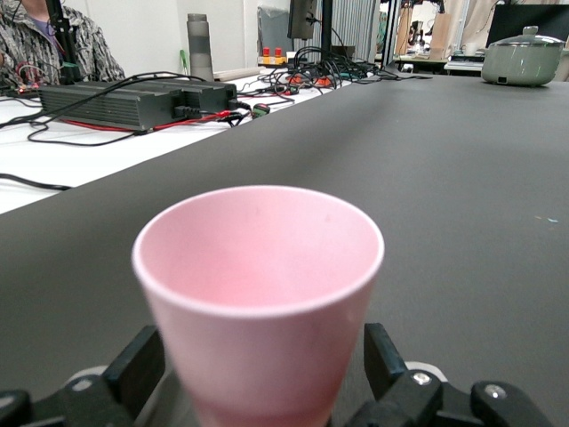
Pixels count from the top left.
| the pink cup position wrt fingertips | Left: 0 centimetres, up: 4 centimetres, back: 1 centimetre |
